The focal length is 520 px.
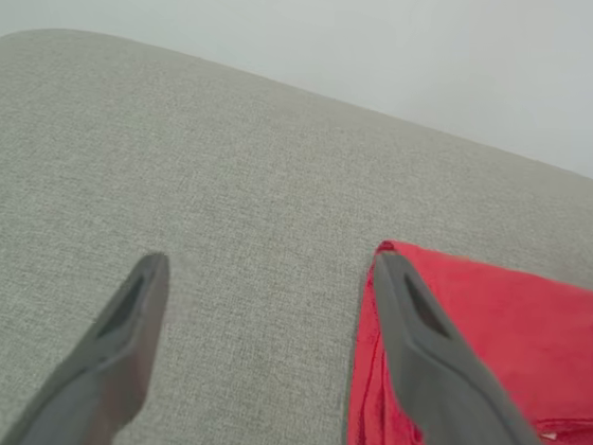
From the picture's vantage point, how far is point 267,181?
30.9 cm

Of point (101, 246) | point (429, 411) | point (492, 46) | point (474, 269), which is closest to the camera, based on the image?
point (429, 411)

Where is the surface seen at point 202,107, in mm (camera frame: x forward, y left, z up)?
(368, 69, 83)

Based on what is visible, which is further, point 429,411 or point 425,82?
point 425,82

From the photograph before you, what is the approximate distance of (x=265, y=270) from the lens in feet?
0.827

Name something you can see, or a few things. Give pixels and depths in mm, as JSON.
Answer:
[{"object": "garment", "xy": [540, 346], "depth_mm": 250}]

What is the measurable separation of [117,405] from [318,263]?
19.1cm

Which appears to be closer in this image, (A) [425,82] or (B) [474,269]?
(B) [474,269]

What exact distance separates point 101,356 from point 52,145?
0.252m

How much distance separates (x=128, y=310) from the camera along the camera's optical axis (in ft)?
0.286

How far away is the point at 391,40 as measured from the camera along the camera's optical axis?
587 mm

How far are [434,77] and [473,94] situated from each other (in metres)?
0.051

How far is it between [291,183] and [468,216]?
4.57 inches

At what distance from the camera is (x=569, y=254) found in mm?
330

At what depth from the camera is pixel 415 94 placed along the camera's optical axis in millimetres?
619

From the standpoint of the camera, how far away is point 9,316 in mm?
202

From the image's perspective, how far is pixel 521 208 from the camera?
0.363m

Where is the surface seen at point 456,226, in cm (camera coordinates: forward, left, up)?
(32.1, -9.7, -0.2)
